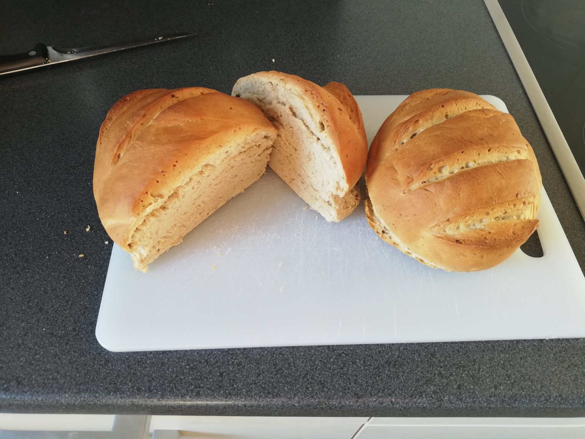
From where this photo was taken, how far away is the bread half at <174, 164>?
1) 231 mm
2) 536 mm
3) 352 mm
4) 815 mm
3
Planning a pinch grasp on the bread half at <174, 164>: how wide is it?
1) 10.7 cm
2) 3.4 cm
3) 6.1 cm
1
